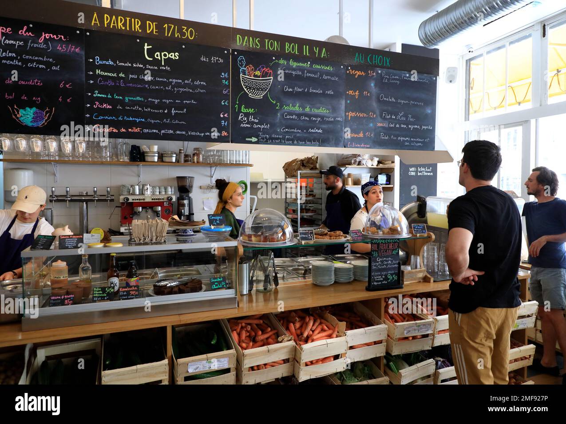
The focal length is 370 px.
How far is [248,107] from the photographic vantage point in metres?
2.86

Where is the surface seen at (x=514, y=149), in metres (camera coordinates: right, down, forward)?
(3.72, -1.00, 6.03)

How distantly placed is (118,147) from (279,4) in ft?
9.74

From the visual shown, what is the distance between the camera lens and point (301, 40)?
2995 mm

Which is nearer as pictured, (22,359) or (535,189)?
(22,359)

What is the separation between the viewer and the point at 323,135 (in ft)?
10.3

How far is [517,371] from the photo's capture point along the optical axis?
3.21 meters

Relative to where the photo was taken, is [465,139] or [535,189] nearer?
[535,189]

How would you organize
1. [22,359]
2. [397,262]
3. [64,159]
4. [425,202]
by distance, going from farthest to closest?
[64,159] > [425,202] > [397,262] > [22,359]

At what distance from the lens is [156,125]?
2635mm

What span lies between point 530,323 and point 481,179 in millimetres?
1608

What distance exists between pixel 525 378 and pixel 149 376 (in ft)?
9.87

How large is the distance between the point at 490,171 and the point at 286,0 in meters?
3.80

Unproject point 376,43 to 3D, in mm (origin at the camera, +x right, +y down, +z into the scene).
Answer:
(1633, -2946, 6531)

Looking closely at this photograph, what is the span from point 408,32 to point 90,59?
518 cm

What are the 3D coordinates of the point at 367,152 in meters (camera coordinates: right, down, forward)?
(0.75, -0.52, 3.31)

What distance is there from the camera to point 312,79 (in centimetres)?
305

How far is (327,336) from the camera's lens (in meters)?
2.43

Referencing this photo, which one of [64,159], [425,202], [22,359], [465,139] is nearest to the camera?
[22,359]

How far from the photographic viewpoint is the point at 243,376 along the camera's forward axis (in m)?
2.15

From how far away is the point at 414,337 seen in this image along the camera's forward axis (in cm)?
272

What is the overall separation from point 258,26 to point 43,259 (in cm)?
494

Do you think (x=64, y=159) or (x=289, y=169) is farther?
(x=289, y=169)
